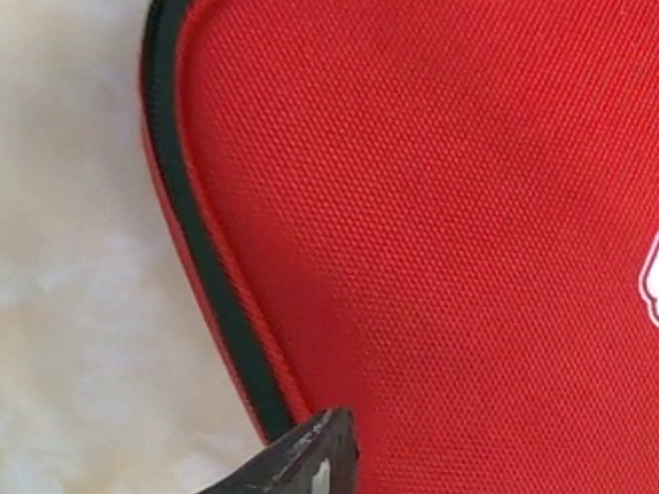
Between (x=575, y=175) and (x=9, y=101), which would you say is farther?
(x=9, y=101)

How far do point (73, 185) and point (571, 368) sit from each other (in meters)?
0.166

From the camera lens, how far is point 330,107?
208 mm

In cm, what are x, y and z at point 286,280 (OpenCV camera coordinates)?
(-0.9, 0.8, 20.4)

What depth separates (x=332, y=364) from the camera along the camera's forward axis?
20.4cm

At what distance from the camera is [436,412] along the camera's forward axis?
20.7 centimetres

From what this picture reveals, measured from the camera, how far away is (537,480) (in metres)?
0.210

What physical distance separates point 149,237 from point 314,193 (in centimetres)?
10.3

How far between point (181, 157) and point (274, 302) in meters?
0.038

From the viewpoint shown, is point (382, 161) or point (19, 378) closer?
point (382, 161)

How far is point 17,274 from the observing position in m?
0.285

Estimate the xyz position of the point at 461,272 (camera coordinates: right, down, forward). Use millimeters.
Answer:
(32, 6, 209)

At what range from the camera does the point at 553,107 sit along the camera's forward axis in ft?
0.709

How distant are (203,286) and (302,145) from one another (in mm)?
39

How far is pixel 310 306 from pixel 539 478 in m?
0.072

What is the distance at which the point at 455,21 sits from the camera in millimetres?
215

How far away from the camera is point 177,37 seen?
8.07 inches

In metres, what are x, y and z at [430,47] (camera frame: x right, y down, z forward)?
(0.025, -0.048, 0.213)

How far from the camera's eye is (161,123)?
0.204m

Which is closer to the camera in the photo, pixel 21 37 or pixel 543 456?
pixel 543 456

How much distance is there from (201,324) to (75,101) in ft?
0.257
